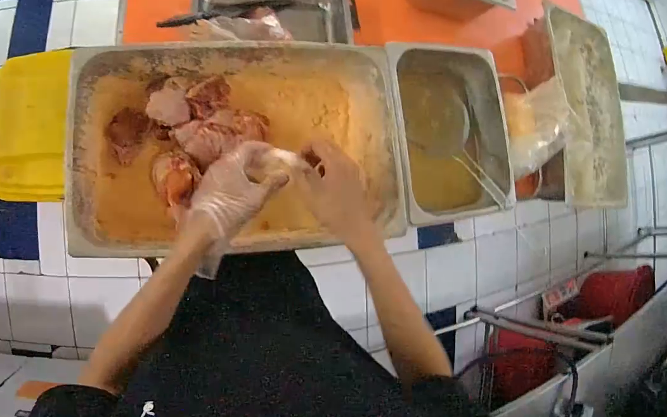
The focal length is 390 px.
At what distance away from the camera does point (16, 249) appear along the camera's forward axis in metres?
1.14

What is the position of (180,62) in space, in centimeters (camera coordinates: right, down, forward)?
(-23.9, -22.9, 55.4)

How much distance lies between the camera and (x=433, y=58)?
0.75 m

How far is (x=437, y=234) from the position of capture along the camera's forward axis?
171.4 centimetres

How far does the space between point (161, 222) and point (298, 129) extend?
0.31 metres

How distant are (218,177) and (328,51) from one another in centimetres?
31.0

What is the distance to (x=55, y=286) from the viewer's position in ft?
3.99

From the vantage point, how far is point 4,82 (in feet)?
2.14

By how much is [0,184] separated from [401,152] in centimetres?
92.0

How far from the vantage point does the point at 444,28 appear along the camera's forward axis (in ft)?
2.81

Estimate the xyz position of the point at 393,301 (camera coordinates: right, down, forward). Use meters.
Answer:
(0.076, 0.115, 0.470)

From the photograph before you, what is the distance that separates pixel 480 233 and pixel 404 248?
1.344 feet

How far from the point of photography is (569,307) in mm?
1907

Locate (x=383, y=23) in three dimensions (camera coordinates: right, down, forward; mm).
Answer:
(124, -405, 802)

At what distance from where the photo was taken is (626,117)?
6.846 feet

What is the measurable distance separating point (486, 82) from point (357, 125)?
0.966 ft

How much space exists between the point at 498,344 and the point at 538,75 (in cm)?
118.6

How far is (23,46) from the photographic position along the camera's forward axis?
1.16 metres
